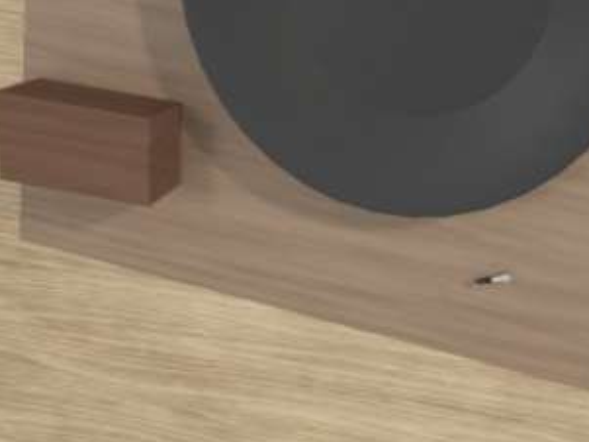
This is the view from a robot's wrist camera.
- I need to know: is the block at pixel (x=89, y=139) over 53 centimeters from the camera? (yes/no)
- no
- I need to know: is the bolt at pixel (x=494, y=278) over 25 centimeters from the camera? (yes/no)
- yes
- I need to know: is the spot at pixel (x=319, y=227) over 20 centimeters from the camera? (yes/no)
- yes
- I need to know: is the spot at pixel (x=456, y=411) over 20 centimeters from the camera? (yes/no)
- yes
